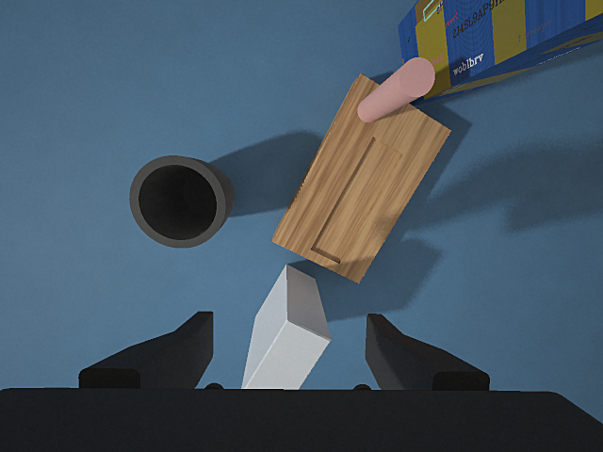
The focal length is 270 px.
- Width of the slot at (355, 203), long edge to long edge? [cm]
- 2.4 centimeters.
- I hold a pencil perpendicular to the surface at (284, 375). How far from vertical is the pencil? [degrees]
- 0 deg.
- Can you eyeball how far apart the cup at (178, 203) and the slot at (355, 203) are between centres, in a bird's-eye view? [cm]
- 10.4 centimeters.
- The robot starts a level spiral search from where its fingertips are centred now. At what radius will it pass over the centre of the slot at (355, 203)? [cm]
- 6.5 centimeters.
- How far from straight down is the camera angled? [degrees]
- 13 deg.
